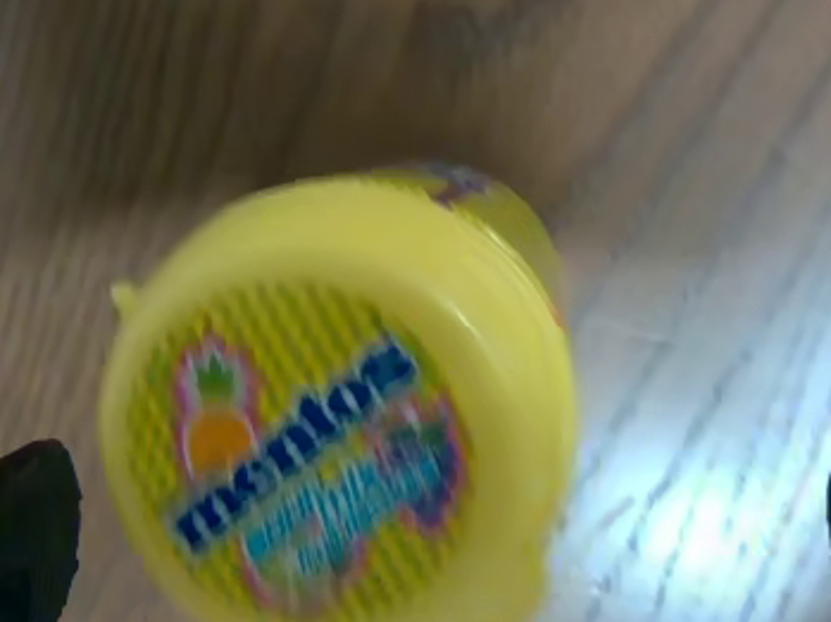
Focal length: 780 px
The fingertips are eight centimetres off the tabletop.
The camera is seventeen centimetres above the tabletop.
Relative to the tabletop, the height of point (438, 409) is nine centimetres.
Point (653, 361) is zero centimetres above the tabletop.
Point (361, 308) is nine centimetres above the tabletop.
